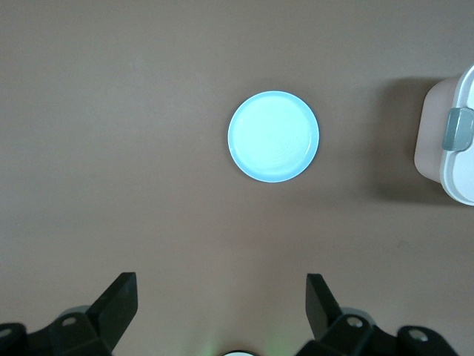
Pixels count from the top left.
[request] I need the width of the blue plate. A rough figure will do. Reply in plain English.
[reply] Around 0.18 m across.
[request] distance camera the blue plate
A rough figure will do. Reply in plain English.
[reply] 0.59 m from the camera.
